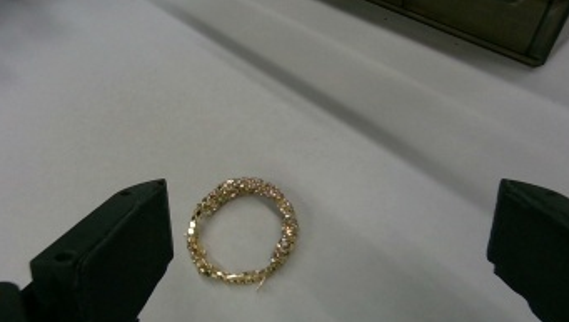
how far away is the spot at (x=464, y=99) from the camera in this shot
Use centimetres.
approx. 16.9 centimetres

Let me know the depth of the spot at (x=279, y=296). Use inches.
approx. 5.2 inches

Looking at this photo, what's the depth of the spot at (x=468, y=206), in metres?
approx. 0.139 metres

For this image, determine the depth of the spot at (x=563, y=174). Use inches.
approx. 5.5 inches

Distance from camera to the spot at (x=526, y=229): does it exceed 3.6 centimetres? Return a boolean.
true

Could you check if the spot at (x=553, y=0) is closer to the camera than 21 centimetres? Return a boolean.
true

